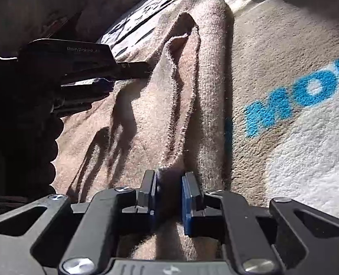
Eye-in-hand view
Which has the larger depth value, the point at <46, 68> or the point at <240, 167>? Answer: point at <46, 68>
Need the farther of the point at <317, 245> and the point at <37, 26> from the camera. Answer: point at <37, 26>
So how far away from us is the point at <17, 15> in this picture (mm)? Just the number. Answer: 2048
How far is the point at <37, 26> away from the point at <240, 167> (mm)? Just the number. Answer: 2349
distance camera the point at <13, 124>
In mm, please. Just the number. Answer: 216
